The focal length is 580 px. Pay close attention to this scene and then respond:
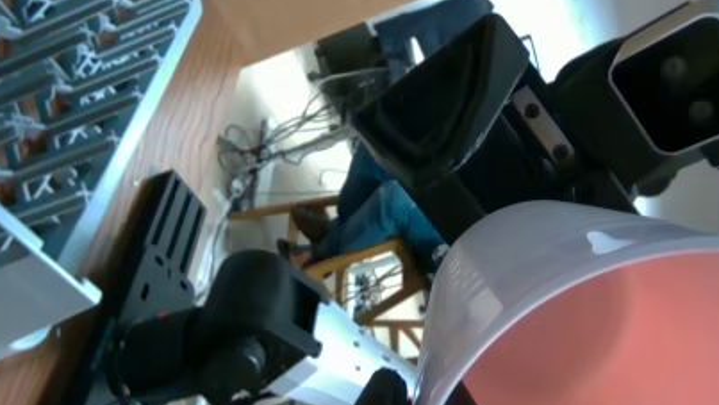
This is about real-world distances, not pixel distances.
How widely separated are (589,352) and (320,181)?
2877 millimetres

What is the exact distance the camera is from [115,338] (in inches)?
16.90

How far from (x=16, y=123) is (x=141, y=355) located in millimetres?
176

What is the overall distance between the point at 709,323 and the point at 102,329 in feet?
1.358

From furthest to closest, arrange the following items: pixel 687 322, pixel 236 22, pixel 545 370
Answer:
1. pixel 236 22
2. pixel 545 370
3. pixel 687 322

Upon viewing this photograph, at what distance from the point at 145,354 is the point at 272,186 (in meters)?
2.255

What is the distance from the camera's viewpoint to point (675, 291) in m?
0.117

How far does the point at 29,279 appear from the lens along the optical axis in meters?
0.308

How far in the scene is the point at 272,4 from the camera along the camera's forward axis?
0.813 meters

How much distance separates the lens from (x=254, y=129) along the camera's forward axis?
8.667 feet

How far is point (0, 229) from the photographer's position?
0.290 meters

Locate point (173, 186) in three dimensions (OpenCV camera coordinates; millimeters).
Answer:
(-174, -15, 564)

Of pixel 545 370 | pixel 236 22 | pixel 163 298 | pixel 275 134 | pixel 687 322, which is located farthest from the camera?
pixel 275 134

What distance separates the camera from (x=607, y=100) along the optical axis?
202 millimetres

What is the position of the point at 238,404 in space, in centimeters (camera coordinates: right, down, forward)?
(-8.7, 14.7, 43.3)

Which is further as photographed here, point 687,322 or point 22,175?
point 22,175

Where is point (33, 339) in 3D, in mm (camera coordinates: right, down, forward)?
(-192, 81, 359)

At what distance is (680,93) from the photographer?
0.188m

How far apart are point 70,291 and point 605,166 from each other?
0.271 m

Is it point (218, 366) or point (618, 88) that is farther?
point (218, 366)

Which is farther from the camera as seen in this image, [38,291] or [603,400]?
[38,291]

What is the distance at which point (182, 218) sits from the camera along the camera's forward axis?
0.559 metres

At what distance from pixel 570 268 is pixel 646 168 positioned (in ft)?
0.505
